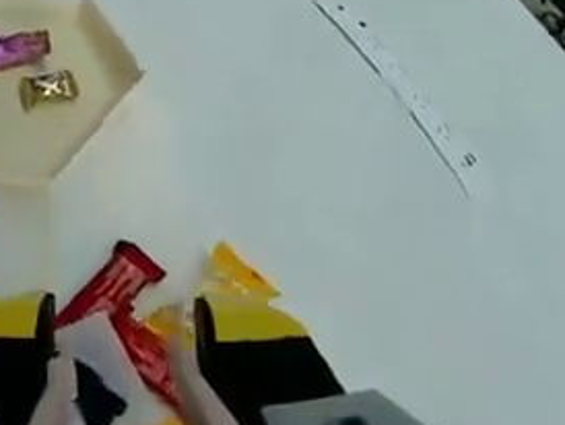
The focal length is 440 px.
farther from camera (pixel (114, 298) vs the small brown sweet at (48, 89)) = small brown sweet at (48, 89)
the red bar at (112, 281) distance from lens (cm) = 24.8
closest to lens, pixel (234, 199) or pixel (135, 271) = pixel (135, 271)
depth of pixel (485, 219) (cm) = 41.5
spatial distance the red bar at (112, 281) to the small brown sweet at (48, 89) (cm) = 15.7
